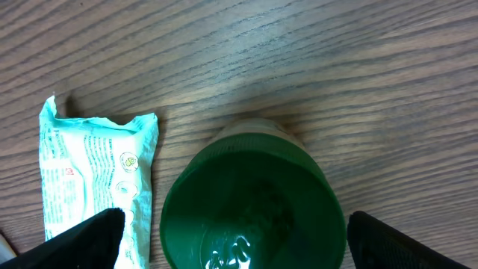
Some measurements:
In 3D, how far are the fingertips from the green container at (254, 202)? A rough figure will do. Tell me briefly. Right now, the green container at (254, 202) is 2 cm from the gripper tips.
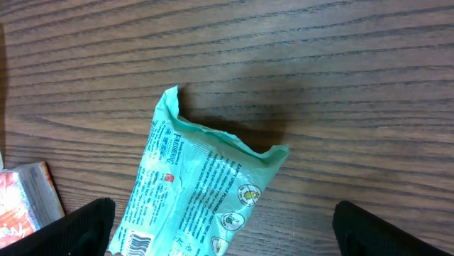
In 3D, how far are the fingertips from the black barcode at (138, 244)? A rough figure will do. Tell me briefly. Right now, the black barcode at (138, 244) is 9 cm from the gripper tips.
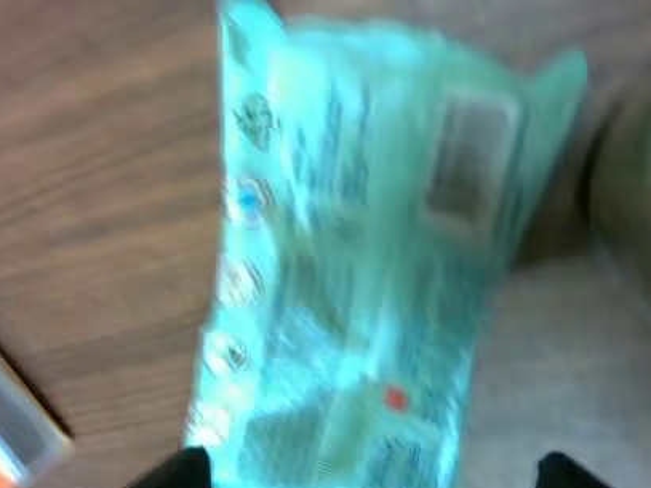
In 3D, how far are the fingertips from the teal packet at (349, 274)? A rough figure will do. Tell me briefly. Right now, the teal packet at (349, 274) is 5 cm from the gripper tips.
